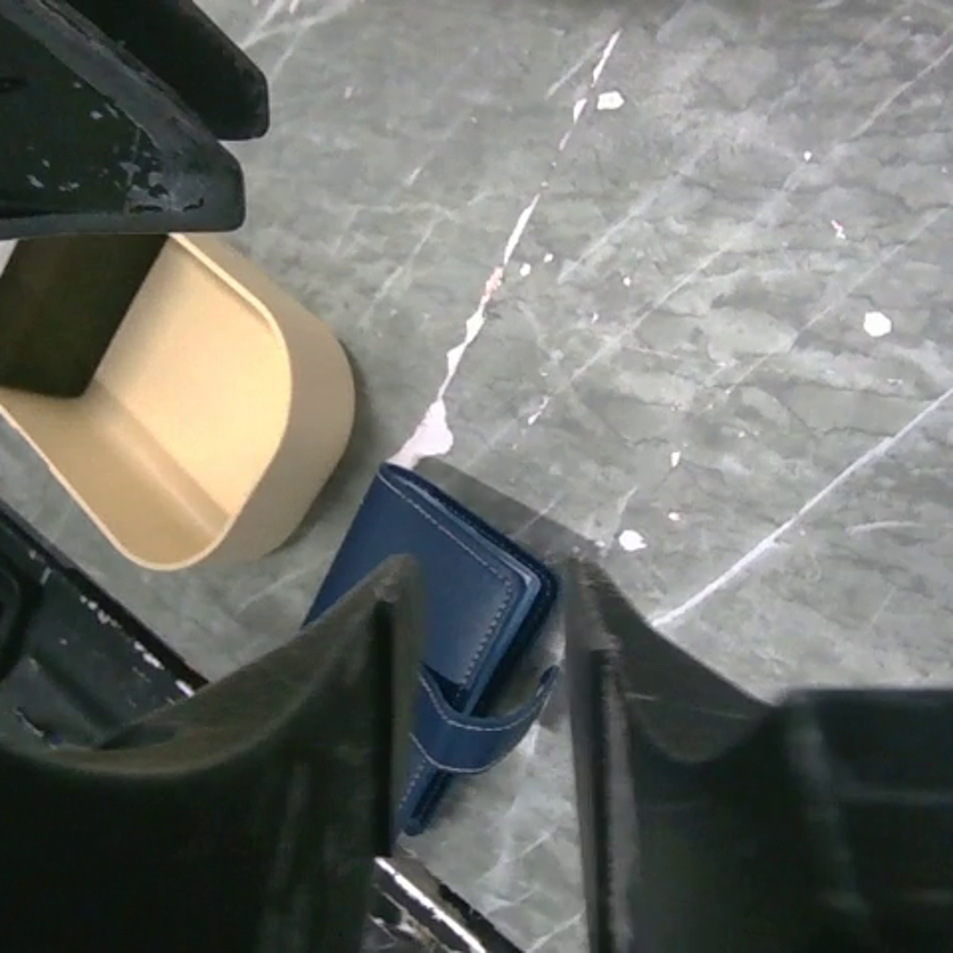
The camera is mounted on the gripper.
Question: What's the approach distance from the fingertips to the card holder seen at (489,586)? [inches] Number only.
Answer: 2.4

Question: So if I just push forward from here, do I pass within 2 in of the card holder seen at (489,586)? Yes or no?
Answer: No

